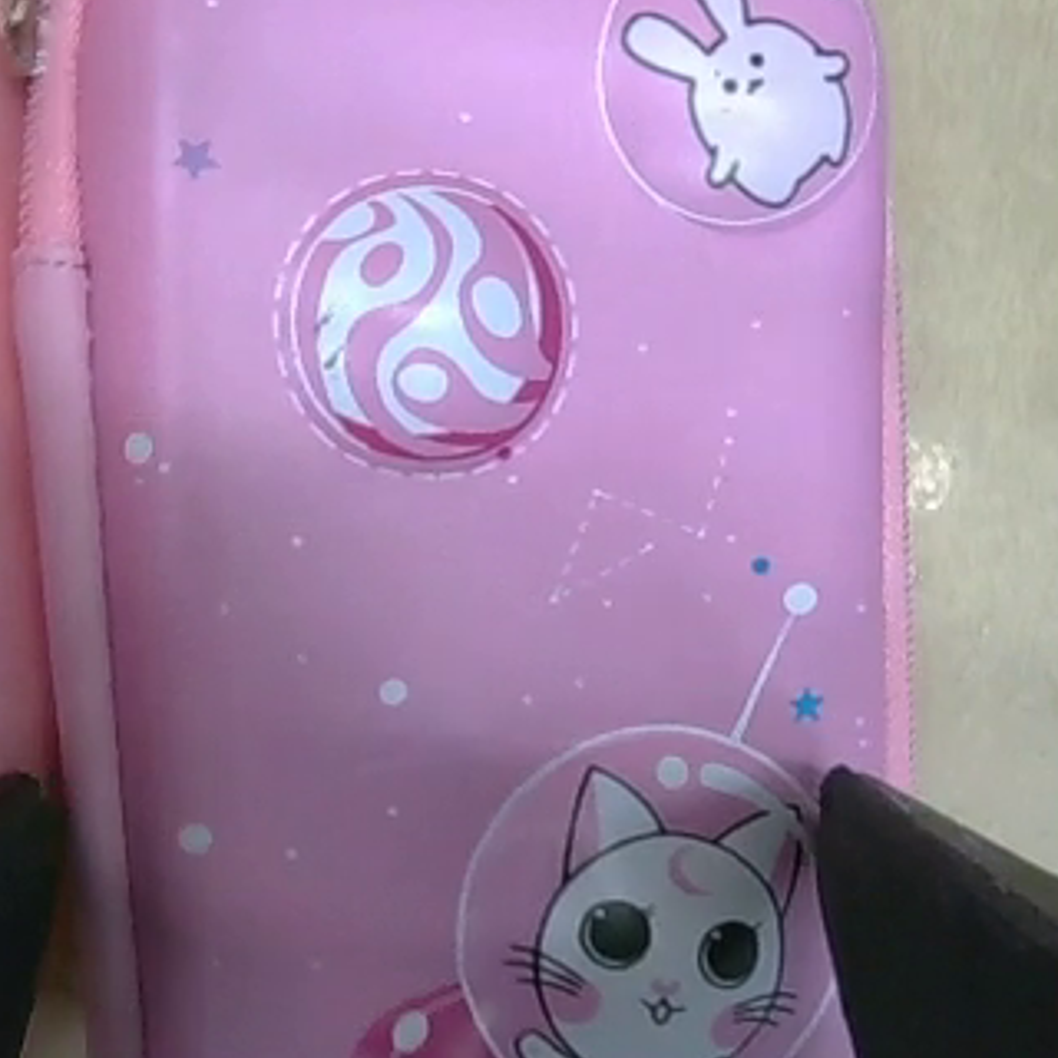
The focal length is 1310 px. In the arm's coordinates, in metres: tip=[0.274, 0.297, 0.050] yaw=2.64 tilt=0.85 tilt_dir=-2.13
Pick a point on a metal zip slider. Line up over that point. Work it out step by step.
Metal zip slider: pixel (11, 1)
Going straight down, the gripper lands at: (434, 805)
Error right in the image ≈ -0.046 m
Error up in the image ≈ 0.089 m
Image right, in the arm's axes = (cos(yaw), sin(yaw)) = (cos(2.64), sin(2.64)) = (-0.877, 0.481)
Image up, in the arm's axes = (-sin(yaw), cos(yaw)) = (-0.481, -0.877)
Move = error right * image right + error up * image up = -0.046 * (-0.877, 0.481) + 0.089 * (-0.481, -0.877) = (-0.002, -0.100) m
New position = tip + move = (0.274, 0.297) + (-0.002, -0.100) = (0.272, 0.197) m
Length of the move = sqrt((-0.002)^2 + (-0.100)^2) = 0.100 m
Lined up before moving (within 0.02 m)? 0.100 >= 0.02, so no
